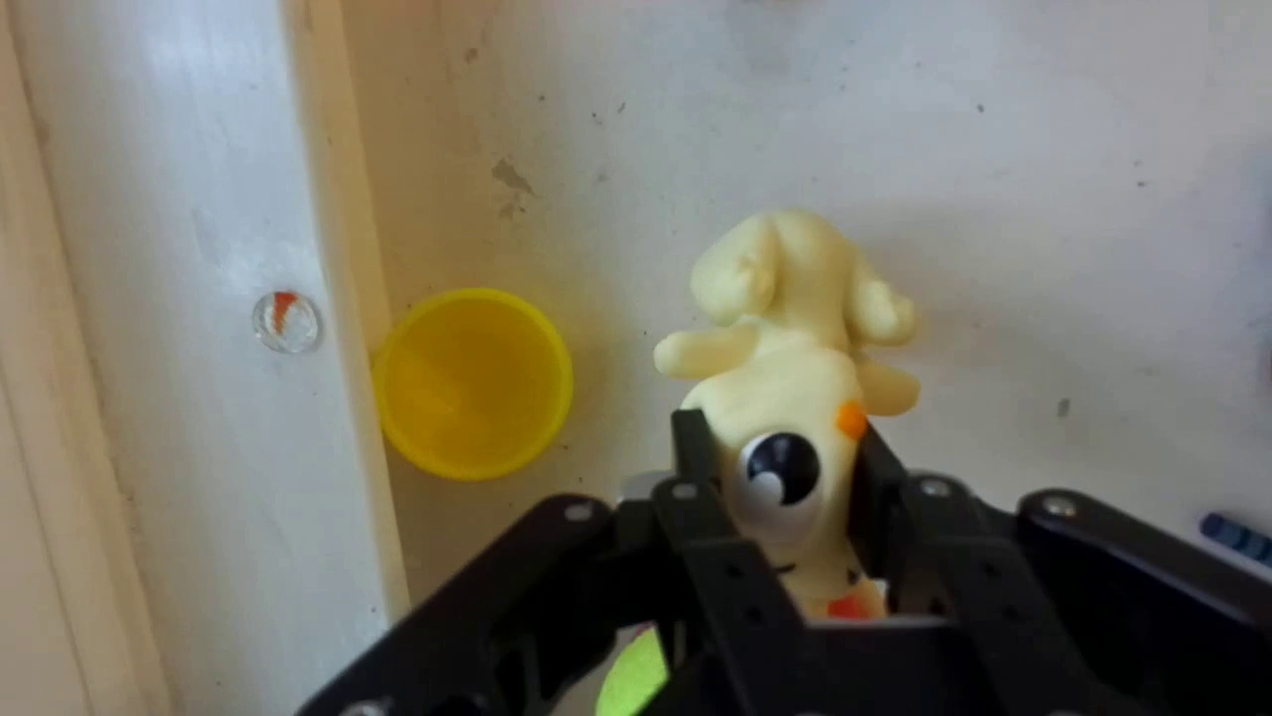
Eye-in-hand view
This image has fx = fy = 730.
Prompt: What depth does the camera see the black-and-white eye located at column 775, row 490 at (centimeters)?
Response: Around 14.5 cm.

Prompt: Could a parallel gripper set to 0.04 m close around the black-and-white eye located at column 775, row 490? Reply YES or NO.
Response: YES.

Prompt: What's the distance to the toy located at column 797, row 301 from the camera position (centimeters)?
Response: Around 16.3 cm.

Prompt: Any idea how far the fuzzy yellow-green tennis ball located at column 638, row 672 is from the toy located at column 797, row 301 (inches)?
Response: Around 4.4 in.

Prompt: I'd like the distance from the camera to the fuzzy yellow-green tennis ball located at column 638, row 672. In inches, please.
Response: Around 7.9 in.

